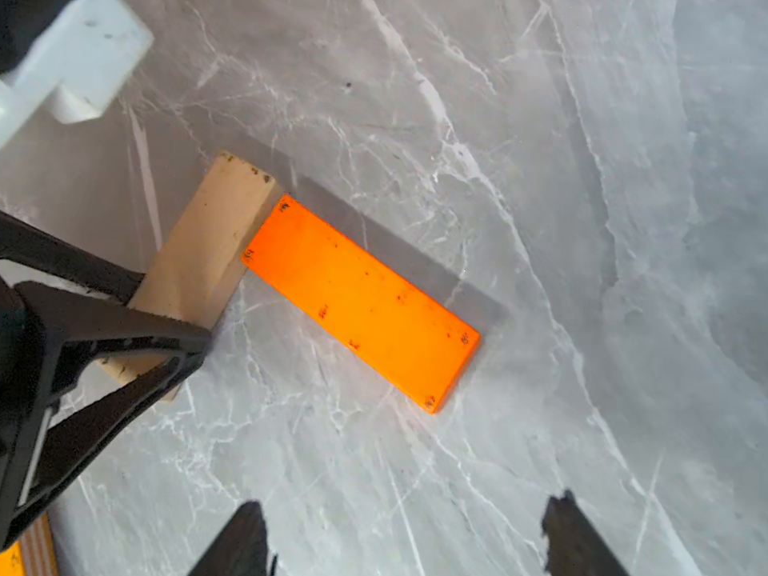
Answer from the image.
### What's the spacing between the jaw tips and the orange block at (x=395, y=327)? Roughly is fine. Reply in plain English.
Around 9 cm to the orange block at (x=395, y=327).

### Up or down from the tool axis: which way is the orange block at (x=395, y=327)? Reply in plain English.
The gripper should go down.

